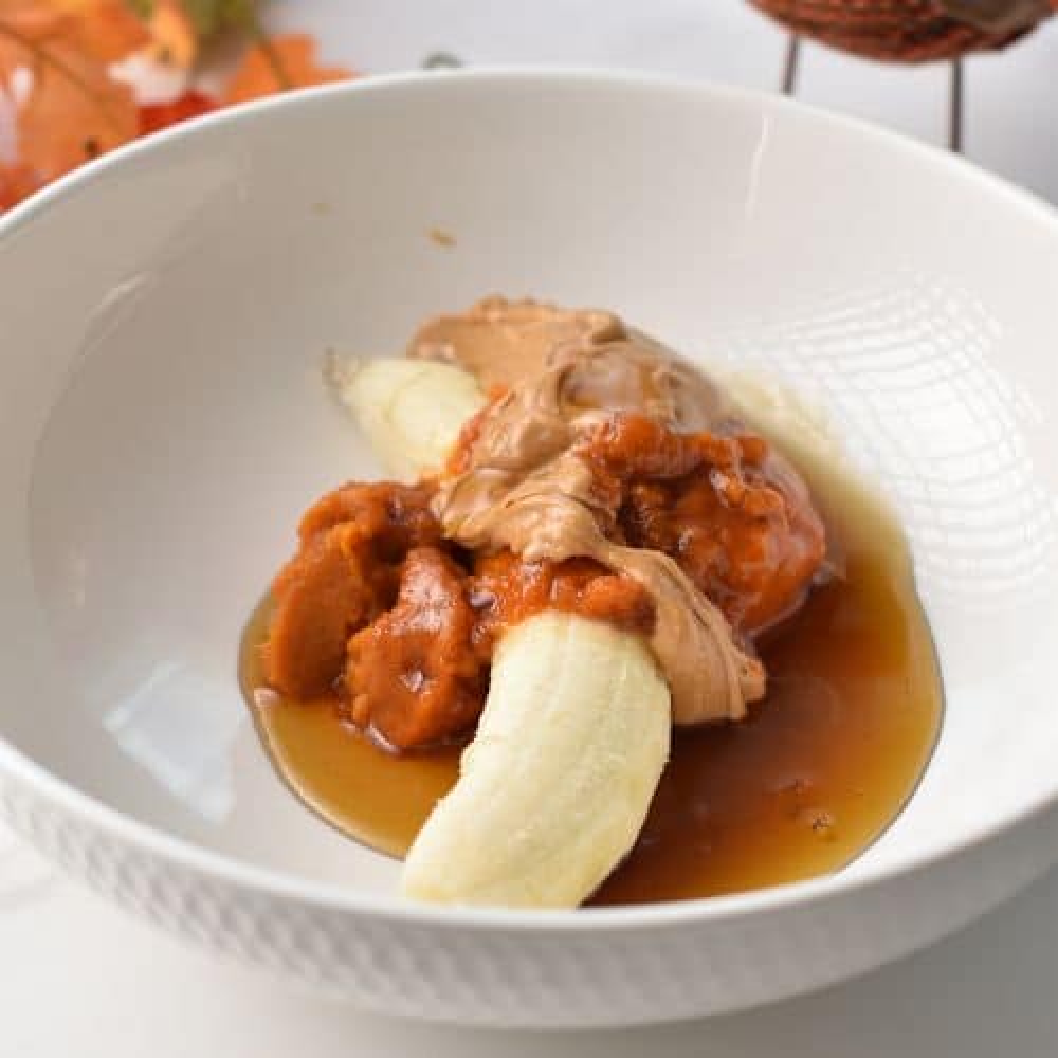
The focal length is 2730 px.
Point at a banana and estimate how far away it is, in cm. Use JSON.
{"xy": [536, 703], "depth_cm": 49.5}
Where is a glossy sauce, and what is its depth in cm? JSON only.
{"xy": [712, 773], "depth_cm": 52.1}
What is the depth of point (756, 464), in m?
0.55
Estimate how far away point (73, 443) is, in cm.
56.8
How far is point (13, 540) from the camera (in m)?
0.54
